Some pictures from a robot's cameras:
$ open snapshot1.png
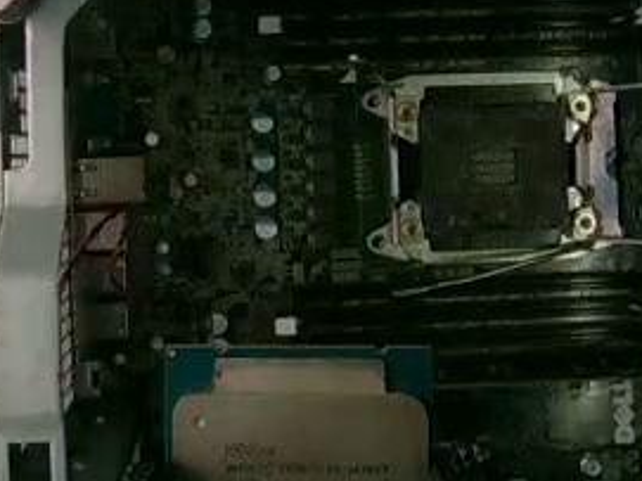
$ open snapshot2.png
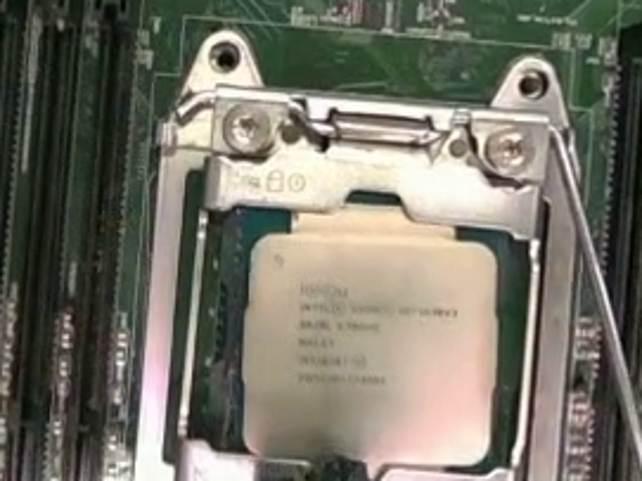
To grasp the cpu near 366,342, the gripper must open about 43 mm.
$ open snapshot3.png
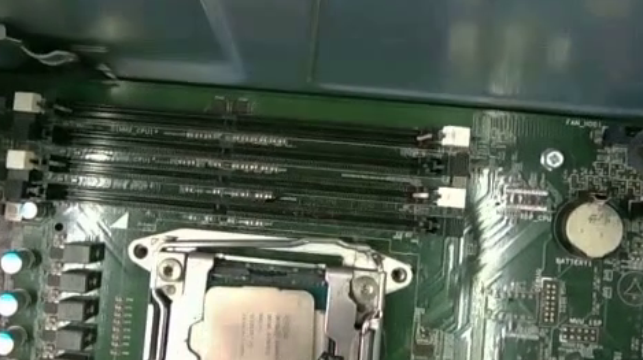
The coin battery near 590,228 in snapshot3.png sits 190 mm from the camera.
